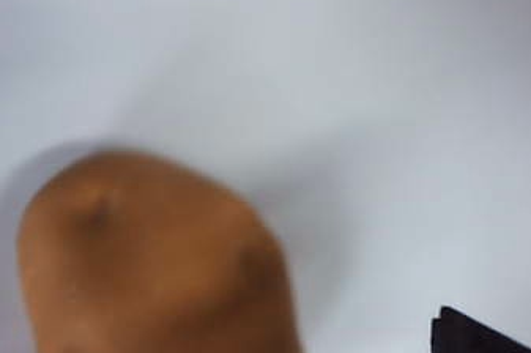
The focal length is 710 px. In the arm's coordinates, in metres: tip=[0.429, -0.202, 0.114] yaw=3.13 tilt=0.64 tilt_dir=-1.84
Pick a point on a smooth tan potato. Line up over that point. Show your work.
Smooth tan potato: at (158, 339)
Where the gripper would land: (178, 342)
Offset right in the image: about -0.005 m
Offset up in the image: about 0.001 m
Image right, in the arm's axes = (cos(yaw), sin(yaw)) = (cos(3.13), sin(3.13)) = (-1.000, 0.012)
Image up, in the arm's axes = (-sin(yaw), cos(yaw)) = (-0.012, -1.000)
Move = offset right * image right + offset up * image up = -0.005 * (-1.000, 0.012) + 0.001 * (-0.012, -1.000) = (0.005, -0.001) m
Goal = tip + move = (0.429, -0.202) + (0.005, -0.001) = (0.434, -0.203) m
Length of the move = sqrt(0.005^2 + (-0.001)^2) = 0.005 m
Lined up to begin with (within 0.02 m)? 0.005 < 0.02, so yes
